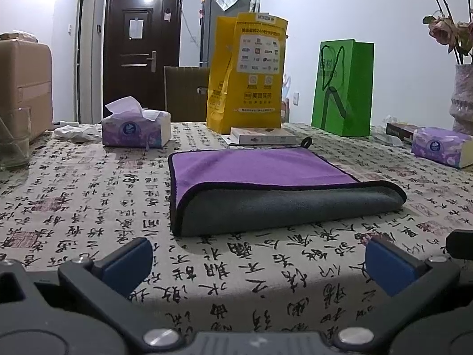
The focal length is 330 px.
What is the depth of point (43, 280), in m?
0.076
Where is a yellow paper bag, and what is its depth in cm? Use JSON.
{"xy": [250, 42], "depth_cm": 76.3}
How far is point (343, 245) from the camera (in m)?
0.320
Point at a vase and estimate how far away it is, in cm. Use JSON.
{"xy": [471, 101], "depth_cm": 72.2}
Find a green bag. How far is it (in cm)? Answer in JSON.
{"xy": [345, 77], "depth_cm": 86.7}
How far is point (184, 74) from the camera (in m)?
1.457
